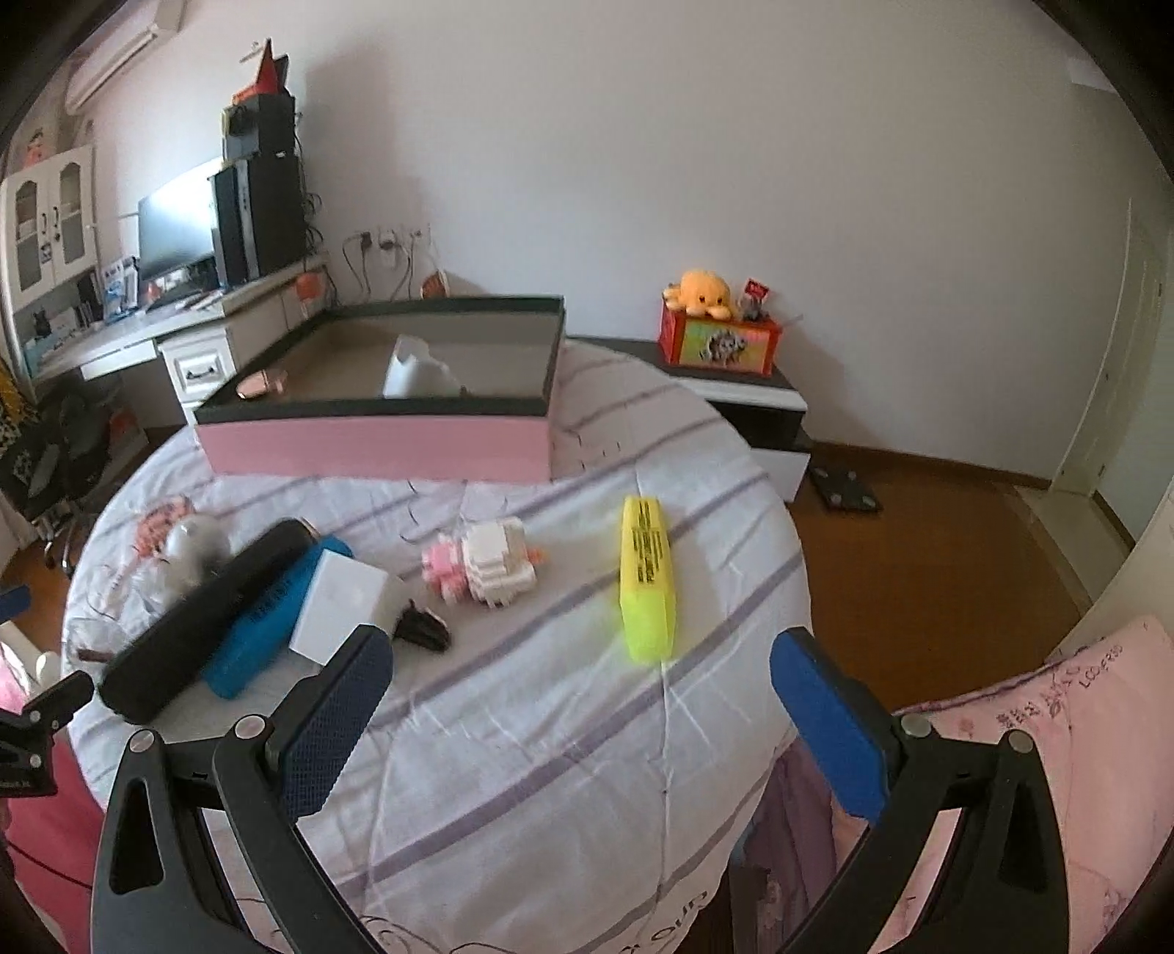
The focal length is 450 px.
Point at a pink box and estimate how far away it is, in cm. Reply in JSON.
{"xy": [332, 425], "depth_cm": 25.6}
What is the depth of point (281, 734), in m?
0.059
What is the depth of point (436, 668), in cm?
17.9
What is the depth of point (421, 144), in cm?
95.4
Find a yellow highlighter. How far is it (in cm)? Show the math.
Position in the image: (646, 564)
Edges: (620, 579), (673, 579)
Size in the image = 673 - 620 = 53 px
Actual size ≈ 2.5 cm
Depth = focal length · actual size / size in the image = 450 · 2.5 / 53 = 21.2 cm
